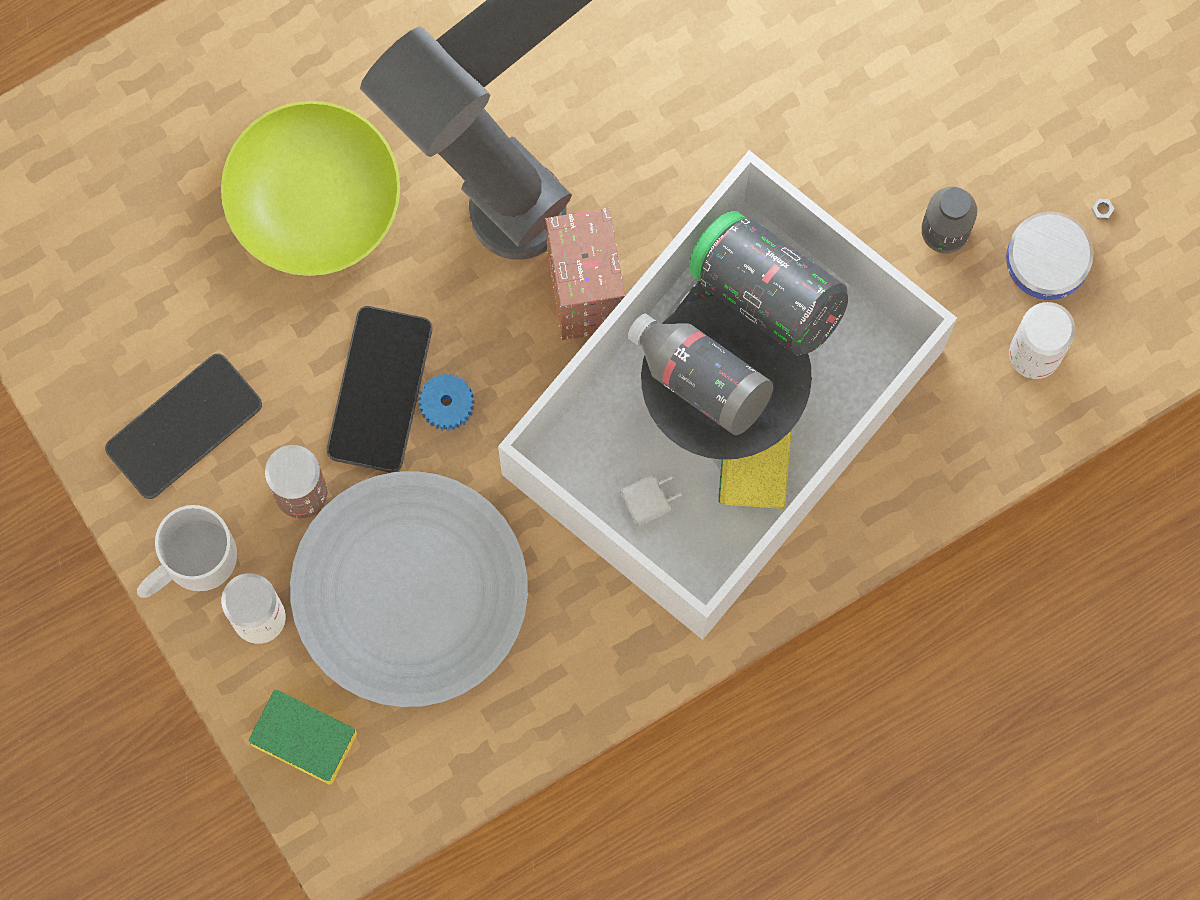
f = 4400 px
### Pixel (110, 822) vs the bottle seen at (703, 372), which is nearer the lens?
The bottle seen at (703, 372).

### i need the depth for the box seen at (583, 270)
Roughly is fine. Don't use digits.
Fourteen feet.

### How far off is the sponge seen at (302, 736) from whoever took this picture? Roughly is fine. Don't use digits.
Fourteen feet.

